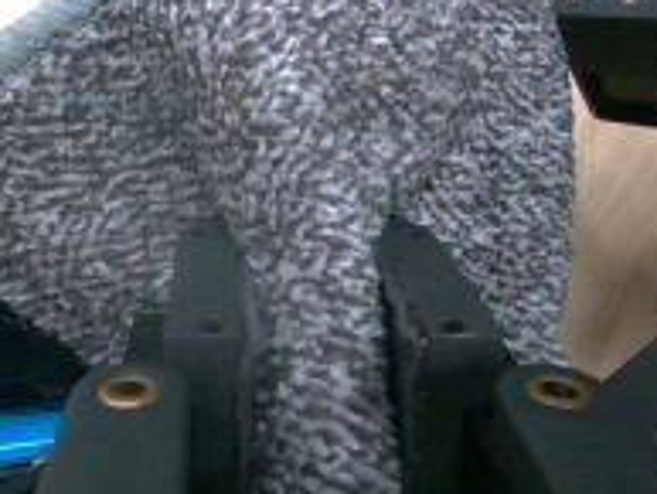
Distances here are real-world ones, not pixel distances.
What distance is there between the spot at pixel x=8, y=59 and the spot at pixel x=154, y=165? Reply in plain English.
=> Roughly 2 centimetres.
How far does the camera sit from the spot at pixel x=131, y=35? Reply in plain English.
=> 9 centimetres or so.
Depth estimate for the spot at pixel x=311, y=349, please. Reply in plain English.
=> It's about 8 centimetres away.
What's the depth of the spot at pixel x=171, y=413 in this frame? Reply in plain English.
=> It's roughly 6 centimetres from the lens.
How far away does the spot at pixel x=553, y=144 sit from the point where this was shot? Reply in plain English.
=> Somewhere near 11 centimetres.
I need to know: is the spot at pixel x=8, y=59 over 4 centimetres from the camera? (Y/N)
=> Y.
